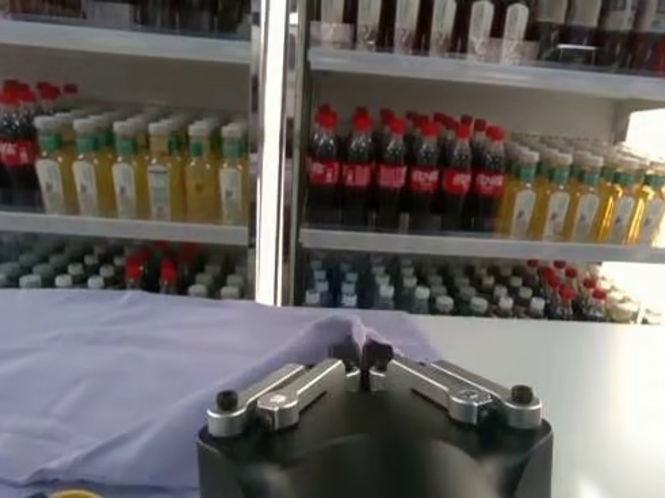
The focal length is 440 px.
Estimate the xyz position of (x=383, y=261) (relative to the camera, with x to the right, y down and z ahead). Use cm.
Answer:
(13.8, 3.4, 117.7)

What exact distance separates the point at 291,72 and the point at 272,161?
0.159m

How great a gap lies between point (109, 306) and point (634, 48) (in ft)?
3.560

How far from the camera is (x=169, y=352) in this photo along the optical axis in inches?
13.51

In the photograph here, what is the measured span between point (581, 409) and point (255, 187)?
652 mm

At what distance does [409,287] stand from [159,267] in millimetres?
581

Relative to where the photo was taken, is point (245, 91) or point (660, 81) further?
point (245, 91)

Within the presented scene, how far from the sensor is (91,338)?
0.352 m

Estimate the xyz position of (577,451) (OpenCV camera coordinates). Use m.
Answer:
(0.152, 0.126, 0.268)

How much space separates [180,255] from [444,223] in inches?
24.99

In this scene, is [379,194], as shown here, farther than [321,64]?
Yes

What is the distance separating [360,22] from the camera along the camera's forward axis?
0.882 m

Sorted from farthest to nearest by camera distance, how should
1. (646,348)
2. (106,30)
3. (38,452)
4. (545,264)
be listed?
(545,264)
(106,30)
(646,348)
(38,452)

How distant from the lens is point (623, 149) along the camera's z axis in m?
1.104

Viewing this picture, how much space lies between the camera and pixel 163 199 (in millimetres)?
933

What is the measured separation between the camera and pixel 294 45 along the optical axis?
30.87 inches

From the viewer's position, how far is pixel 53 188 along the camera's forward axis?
92.4cm

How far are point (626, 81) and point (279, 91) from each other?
70.2 centimetres

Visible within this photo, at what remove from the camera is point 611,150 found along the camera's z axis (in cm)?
108.4

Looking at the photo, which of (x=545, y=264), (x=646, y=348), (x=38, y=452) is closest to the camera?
(x=38, y=452)

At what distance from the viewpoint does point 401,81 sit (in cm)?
118.7

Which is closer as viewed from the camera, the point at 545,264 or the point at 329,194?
the point at 329,194

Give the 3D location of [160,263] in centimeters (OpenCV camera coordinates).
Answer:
(-39.9, 3.3, 104.4)
